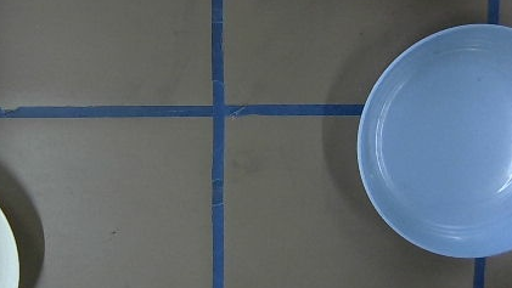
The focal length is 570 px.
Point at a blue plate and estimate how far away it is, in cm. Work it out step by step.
Pixel: (473, 147)
Edges: (473, 24), (473, 257)
Span in pixels = 257 - 24 = 233 px
Physical span ≈ 20.0 cm
Depth = focal length × physical span / span in pixels = 570 × 20.0 / 233 = 48.9 cm
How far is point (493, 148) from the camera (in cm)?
49.9
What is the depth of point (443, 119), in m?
0.50
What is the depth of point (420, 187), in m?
0.50
